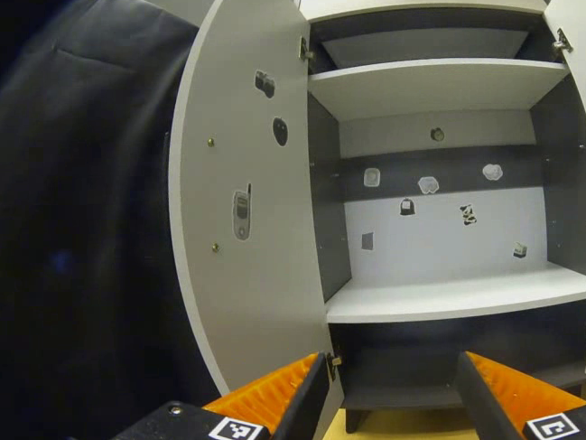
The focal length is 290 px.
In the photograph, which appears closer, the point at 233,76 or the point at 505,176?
the point at 233,76

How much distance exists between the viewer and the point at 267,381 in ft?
0.379

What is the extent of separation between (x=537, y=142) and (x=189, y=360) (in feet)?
3.844

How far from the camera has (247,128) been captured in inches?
10.97

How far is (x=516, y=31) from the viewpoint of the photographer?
1.125 ft

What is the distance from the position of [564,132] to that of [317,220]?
0.506 meters

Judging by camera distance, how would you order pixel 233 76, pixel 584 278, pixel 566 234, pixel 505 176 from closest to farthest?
1. pixel 233 76
2. pixel 584 278
3. pixel 566 234
4. pixel 505 176

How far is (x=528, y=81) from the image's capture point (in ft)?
1.132

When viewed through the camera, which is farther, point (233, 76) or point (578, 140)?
point (578, 140)

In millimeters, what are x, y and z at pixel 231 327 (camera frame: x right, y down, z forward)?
(-56, 97, 222)

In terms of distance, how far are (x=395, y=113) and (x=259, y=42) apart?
1.412ft

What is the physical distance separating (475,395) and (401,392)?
1.389ft

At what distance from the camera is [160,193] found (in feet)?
2.494

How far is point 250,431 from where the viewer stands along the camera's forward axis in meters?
0.069

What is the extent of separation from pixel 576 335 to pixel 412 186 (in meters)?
0.513

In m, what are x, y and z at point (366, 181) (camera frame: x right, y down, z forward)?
(0.165, -0.103, 0.644)

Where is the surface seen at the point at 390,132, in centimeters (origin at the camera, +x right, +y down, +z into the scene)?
(21.6, -23.7, 62.0)

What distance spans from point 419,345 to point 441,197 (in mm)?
396

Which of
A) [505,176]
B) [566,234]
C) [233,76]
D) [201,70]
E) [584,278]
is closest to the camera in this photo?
[201,70]

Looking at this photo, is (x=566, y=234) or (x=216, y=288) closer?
(x=216, y=288)

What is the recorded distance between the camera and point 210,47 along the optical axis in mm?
210

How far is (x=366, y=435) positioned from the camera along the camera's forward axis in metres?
0.415

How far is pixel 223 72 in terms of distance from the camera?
233 mm
